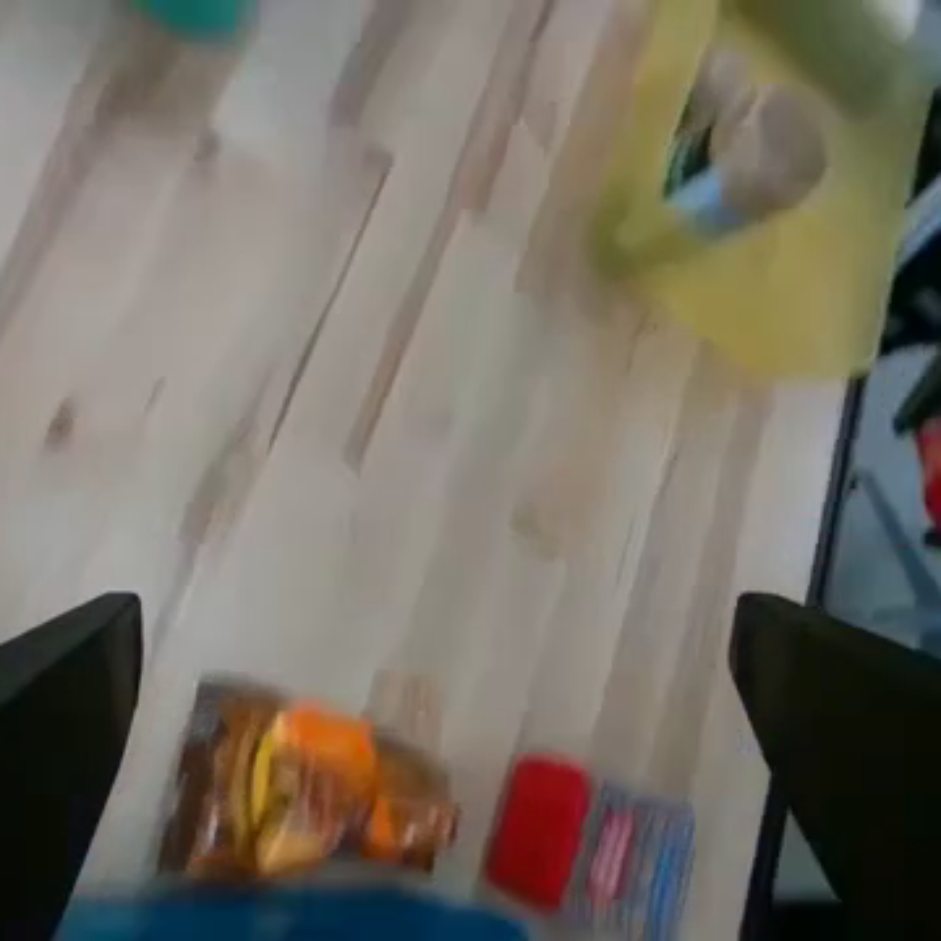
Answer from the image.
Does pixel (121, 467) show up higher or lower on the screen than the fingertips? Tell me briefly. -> In the photo, pixel (121, 467) appears higher than the fingertips.
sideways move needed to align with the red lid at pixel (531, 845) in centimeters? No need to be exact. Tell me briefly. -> 6 cm right.
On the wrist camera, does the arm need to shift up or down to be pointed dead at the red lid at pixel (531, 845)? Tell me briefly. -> Down.
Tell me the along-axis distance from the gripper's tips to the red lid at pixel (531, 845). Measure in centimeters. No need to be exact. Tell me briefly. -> 21 cm from the fingertips.
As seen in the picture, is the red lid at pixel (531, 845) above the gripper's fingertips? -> No.
